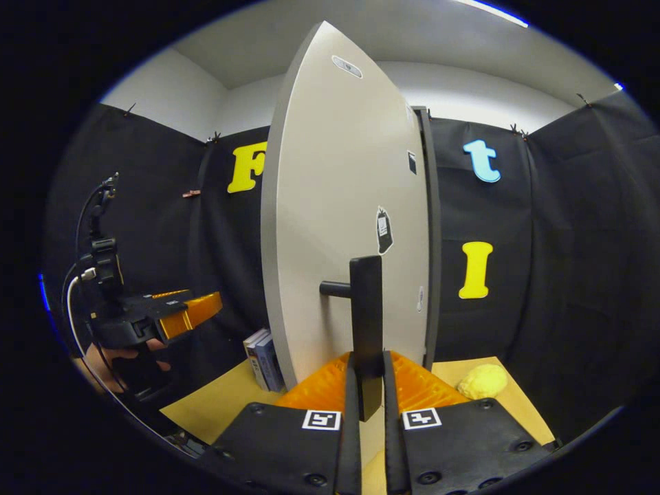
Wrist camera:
Which of point (202, 125) and point (376, 133) is the camera farther from?
=> point (202, 125)
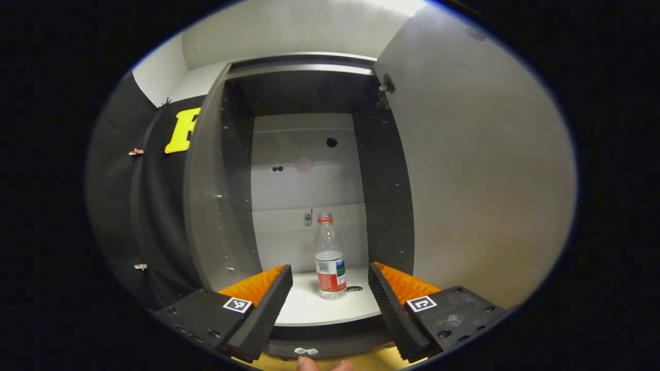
Which of point (382, 217) and point (365, 251) is the camera farther from?
=> point (365, 251)
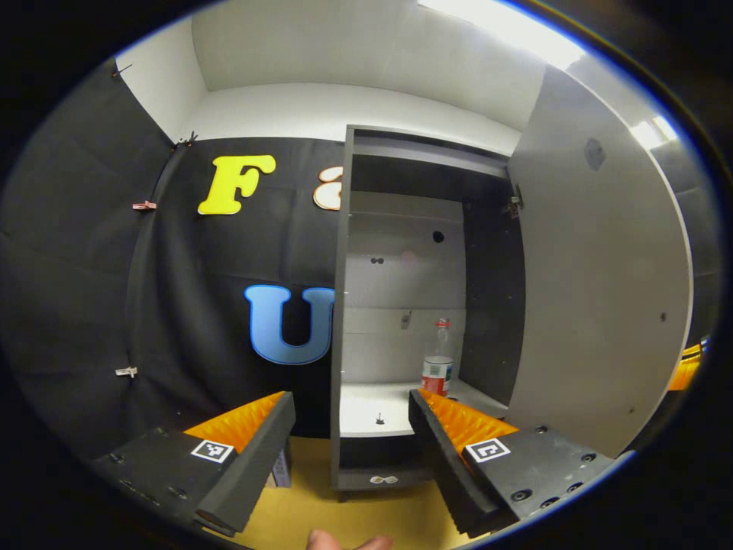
Which of point (244, 228) and point (415, 302) is the camera farther from?
=> point (244, 228)
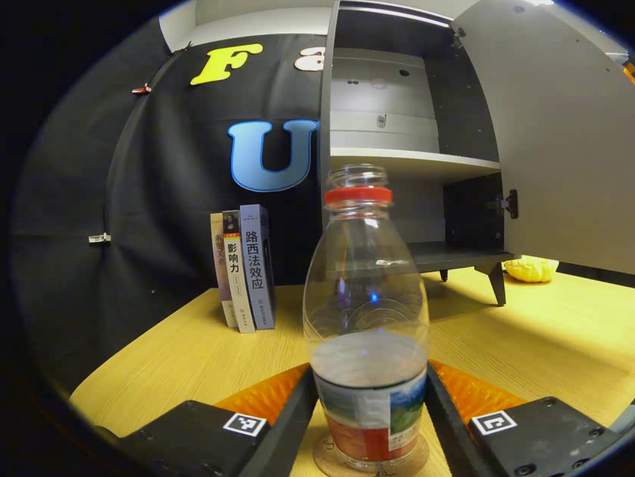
Which of point (356, 211) and point (226, 119) is the camera farther from?
=> point (226, 119)
